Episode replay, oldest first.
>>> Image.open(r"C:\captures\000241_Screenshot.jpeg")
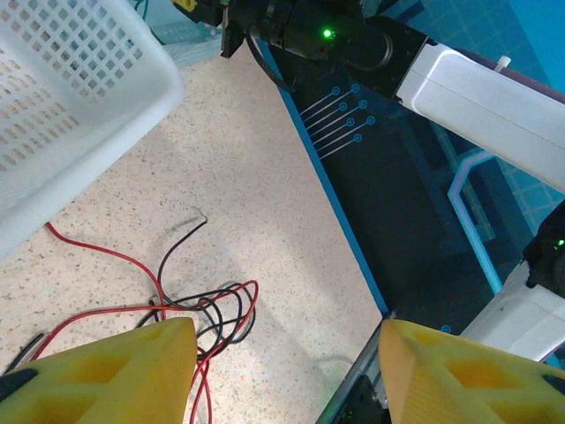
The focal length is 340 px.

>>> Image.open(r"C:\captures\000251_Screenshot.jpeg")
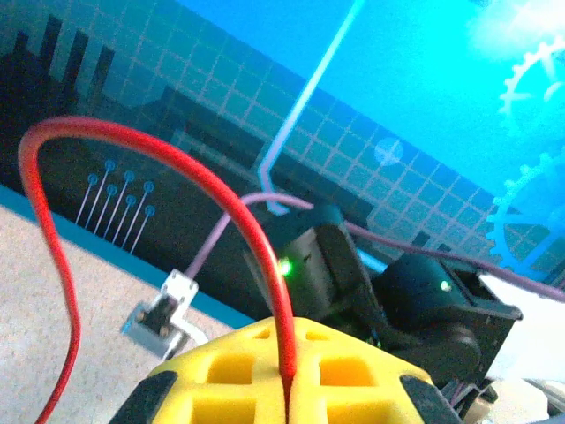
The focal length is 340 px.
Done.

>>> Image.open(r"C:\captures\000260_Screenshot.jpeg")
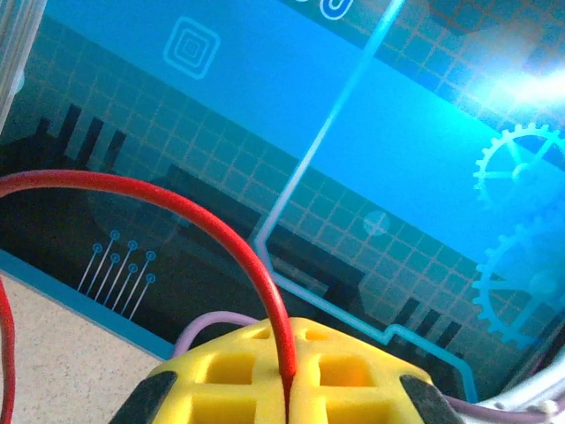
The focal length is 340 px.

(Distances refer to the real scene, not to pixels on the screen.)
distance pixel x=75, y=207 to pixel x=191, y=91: 29.2 centimetres
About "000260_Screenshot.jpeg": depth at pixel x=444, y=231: 56.0 centimetres
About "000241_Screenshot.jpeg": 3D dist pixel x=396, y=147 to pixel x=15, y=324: 63.4 centimetres
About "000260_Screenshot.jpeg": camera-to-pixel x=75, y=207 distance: 60.3 centimetres
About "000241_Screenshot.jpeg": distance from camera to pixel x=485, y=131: 28.1 centimetres
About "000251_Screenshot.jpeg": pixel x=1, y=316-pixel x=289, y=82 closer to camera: pixel x=1, y=316
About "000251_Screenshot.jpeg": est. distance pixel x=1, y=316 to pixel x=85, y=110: 32.0 centimetres
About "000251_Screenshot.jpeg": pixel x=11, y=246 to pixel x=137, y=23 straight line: 37.3 centimetres
